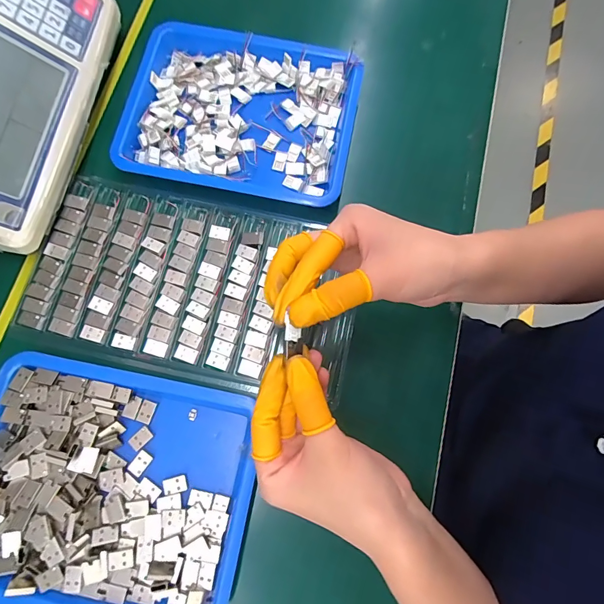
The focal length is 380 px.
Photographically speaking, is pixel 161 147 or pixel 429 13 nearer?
pixel 161 147

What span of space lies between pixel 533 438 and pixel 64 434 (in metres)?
0.35

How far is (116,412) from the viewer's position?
308 mm

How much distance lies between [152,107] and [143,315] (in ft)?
0.68

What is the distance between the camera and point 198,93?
1.284ft

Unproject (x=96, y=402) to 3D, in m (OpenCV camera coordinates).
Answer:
(-0.165, 0.081, 0.306)

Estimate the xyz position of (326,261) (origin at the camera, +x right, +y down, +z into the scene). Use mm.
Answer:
(15, -25, 235)

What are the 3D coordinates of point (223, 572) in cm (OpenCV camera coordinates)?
(-5.8, 20.0, 28.2)

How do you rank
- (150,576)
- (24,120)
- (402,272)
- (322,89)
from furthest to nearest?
(322,89), (24,120), (150,576), (402,272)

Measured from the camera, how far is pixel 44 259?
345 millimetres

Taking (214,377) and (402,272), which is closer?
(402,272)

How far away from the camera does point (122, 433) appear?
312 millimetres

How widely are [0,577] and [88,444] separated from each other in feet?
0.33

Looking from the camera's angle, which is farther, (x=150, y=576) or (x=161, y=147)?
(x=161, y=147)

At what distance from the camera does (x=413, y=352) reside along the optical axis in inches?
13.21

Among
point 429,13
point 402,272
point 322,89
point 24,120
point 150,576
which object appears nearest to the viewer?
point 402,272

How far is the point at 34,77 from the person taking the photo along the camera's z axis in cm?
34.2

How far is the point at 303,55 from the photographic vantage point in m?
0.39

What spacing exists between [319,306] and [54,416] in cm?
23.9

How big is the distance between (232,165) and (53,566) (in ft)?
1.17

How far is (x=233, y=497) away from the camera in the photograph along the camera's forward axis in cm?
30.4

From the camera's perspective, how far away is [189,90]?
39.2 cm

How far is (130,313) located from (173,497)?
0.16 m
